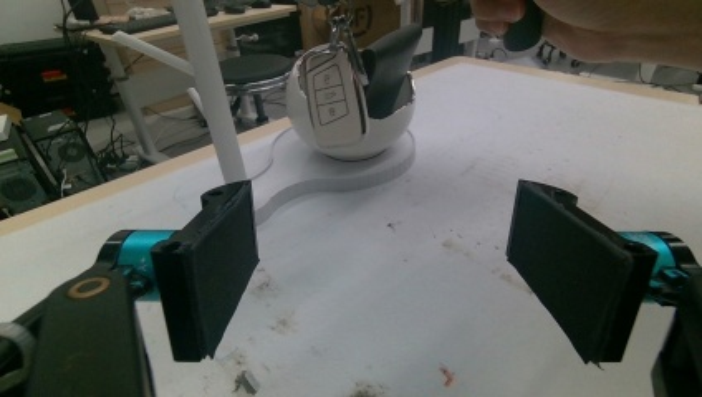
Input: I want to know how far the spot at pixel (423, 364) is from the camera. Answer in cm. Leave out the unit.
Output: 21
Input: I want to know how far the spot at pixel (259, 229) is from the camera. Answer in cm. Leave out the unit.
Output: 32
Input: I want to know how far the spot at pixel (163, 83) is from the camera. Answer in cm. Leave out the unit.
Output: 171
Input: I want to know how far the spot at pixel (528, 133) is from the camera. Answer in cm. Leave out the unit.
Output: 45
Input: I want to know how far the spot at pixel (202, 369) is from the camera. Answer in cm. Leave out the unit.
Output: 22
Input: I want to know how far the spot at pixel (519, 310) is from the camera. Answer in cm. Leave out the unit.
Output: 24
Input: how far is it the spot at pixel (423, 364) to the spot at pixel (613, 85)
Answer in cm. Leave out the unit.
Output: 61
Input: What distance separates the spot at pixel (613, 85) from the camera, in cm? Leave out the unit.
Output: 59
